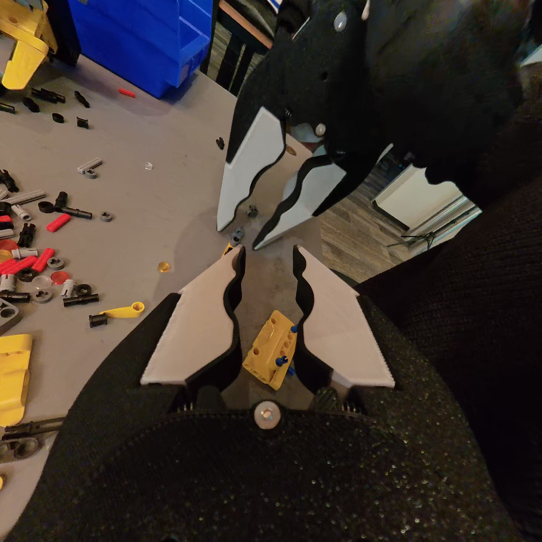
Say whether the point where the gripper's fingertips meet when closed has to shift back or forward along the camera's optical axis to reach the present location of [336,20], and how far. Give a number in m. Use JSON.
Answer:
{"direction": "back", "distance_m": 0.046}

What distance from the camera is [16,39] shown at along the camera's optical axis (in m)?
0.169

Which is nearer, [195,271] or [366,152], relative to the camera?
[366,152]

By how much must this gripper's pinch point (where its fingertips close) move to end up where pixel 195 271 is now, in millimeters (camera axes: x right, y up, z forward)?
(-62, -15, 35)

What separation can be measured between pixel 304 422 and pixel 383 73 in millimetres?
90

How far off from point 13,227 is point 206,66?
5.137 feet

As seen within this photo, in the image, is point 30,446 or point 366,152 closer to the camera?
point 30,446

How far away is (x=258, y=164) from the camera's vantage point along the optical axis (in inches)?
6.15

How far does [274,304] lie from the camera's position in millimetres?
213

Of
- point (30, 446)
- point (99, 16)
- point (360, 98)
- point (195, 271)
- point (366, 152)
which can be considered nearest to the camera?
point (30, 446)

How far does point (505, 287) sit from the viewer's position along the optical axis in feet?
0.551

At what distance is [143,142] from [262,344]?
0.240 m

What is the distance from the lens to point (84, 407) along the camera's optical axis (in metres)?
0.057

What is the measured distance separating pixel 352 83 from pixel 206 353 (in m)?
0.151

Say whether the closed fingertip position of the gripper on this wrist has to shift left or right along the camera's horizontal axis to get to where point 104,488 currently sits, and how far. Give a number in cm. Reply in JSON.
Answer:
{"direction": "left", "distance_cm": 3.0}

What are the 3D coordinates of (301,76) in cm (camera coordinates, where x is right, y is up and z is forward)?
(1.6, 10.3, 12.1)

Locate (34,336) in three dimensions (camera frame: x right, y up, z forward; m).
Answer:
(-0.122, -0.033, 0.117)

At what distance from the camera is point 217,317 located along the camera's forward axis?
83 millimetres

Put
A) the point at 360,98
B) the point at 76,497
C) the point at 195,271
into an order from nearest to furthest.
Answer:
the point at 76,497 < the point at 360,98 < the point at 195,271

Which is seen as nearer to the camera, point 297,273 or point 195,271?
point 297,273

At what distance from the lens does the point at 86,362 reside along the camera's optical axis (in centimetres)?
12.2

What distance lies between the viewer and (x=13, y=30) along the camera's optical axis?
0.548 feet

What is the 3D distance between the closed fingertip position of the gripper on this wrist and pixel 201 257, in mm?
76

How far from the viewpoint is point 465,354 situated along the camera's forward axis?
17.2cm

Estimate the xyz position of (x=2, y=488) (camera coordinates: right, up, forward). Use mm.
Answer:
(-105, -85, 89)

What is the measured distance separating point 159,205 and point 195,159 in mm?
99

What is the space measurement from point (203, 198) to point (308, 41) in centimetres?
16.3
